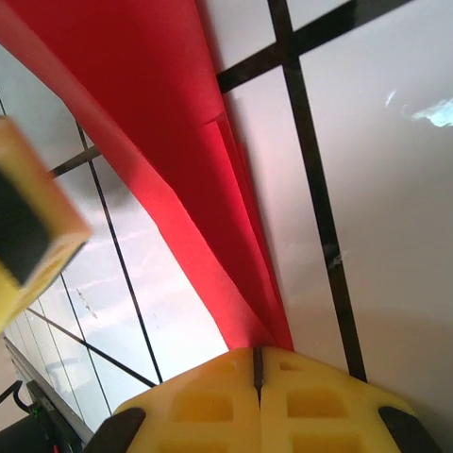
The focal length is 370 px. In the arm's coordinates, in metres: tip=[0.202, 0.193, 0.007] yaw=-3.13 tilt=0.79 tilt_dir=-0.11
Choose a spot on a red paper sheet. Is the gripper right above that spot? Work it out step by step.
Red paper sheet: at (127, 65)
Spot straight below the gripper: (267, 363)
Gap right in the image ~ -0.027 m
Gap up in the image ~ 0.070 m
Image right, in the arm's axes = (cos(yaw), sin(yaw)) = (cos(-3.13), sin(-3.13)) = (-1.000, -0.012)
Image up, in the arm's axes = (-sin(yaw), cos(yaw)) = (0.012, -1.000)
Move = gap right * image right + gap up * image up = -0.027 * (-1.000, -0.012) + 0.070 * (0.012, -1.000) = (0.028, -0.070) m
Target = tip + move = (0.202, 0.193) + (0.028, -0.070) = (0.230, 0.123) m
Length of the move = sqrt(0.028**2 + (-0.070)**2) = 0.075 m
Lined up (within 0.02 m)? 0.075 >= 0.02, so no
